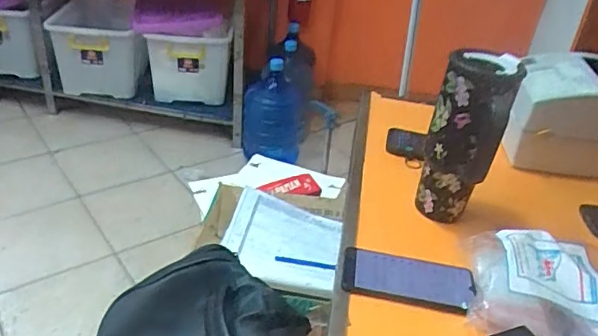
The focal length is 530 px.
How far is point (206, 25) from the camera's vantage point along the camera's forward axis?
2052 millimetres

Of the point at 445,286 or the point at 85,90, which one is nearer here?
the point at 445,286

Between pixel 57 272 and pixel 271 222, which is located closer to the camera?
pixel 271 222

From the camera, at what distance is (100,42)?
2458 mm

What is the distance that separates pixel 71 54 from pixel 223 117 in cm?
80.5

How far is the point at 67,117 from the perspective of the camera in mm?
2695

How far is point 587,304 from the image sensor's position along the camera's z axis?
0.620m

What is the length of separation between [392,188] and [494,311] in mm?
422

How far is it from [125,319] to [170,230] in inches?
55.19

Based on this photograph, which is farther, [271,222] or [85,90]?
[85,90]

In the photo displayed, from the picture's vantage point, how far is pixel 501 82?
0.676m

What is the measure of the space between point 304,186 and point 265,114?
1.102 m

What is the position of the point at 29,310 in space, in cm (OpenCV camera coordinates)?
(-90.0, 47.4, 178.3)

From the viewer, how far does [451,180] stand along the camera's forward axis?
753 millimetres

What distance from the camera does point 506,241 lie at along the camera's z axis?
0.655 m

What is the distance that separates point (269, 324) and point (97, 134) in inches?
86.73

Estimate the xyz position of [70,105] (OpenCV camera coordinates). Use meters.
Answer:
(-1.133, -0.312, 2.653)

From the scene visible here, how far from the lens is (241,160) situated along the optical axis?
7.482ft

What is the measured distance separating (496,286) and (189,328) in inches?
14.39

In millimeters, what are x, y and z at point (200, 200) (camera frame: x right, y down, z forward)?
(-275, 90, 1488)

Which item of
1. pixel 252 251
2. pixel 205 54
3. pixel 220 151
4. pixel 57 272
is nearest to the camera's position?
pixel 252 251

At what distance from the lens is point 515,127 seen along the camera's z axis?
89.4cm

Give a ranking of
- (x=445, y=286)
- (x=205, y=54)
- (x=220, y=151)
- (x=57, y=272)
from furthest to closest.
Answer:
(x=220, y=151) → (x=205, y=54) → (x=57, y=272) → (x=445, y=286)
